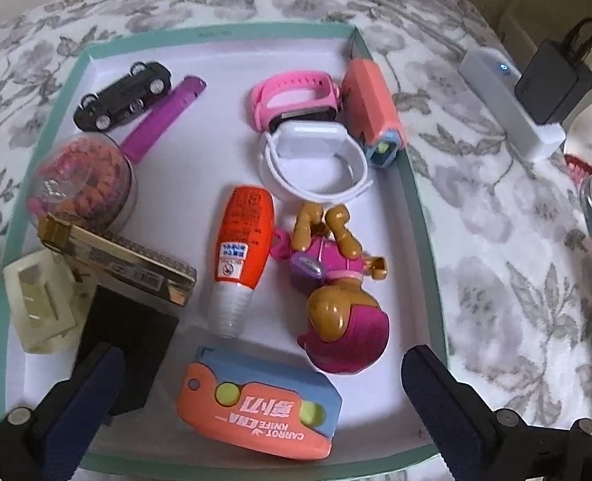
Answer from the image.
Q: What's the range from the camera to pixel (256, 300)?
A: Approx. 16.8 centimetres
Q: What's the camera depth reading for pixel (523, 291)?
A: Approx. 18.4 centimetres
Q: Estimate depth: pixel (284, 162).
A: Approx. 20.3 centimetres
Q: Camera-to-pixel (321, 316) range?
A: Approx. 13.0 centimetres
